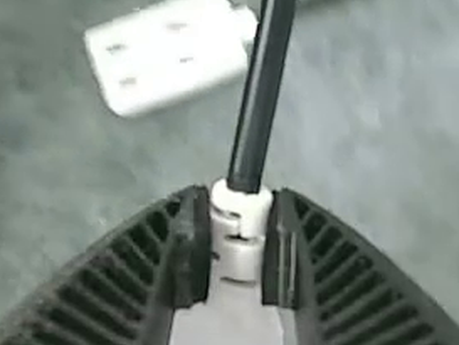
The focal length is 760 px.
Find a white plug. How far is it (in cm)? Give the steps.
Position in the image: (179, 47)
Endpoints: (160, 4), (193, 94)
Apparent size = √((193 - 160)² + (94 - 4)²) = 96 px
True size ≈ 3.2 cm
Depth = focal length · true size / apparent size = 760 · 3.2 / 96 = 25.3 cm
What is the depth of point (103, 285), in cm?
10.3
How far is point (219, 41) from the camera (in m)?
0.26
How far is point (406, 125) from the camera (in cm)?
28.8
